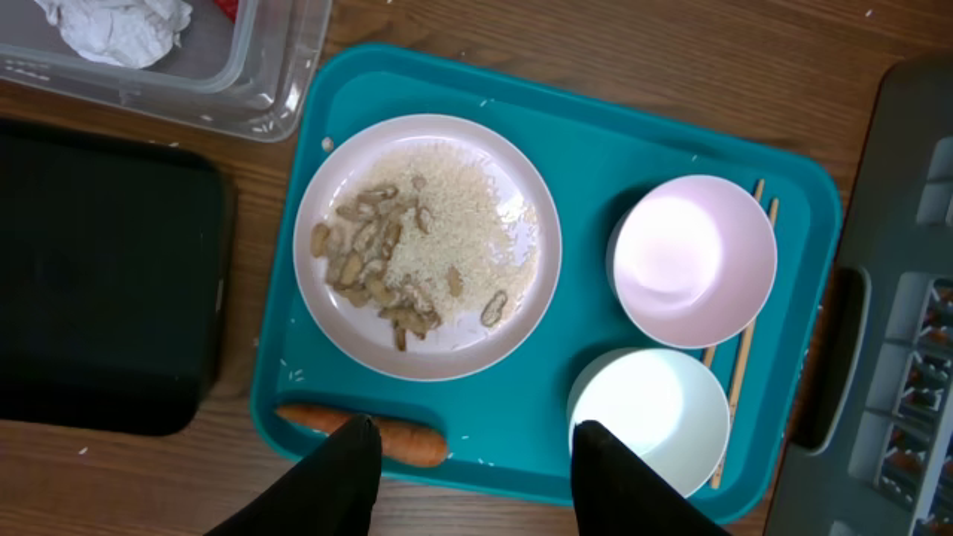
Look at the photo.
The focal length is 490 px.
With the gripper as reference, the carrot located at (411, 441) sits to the left.
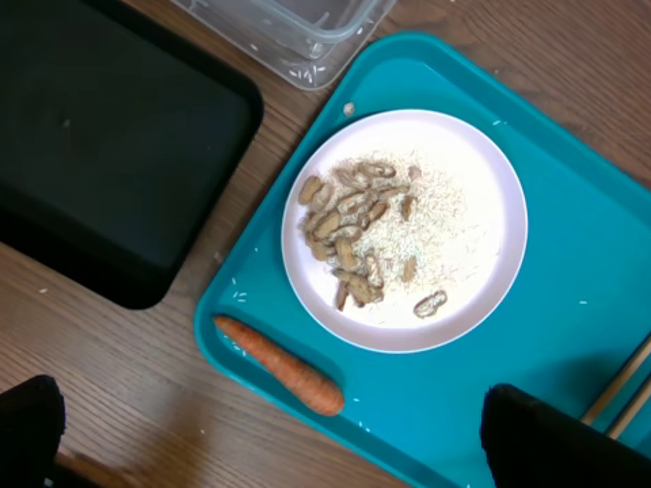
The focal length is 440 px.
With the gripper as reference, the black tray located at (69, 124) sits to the left.
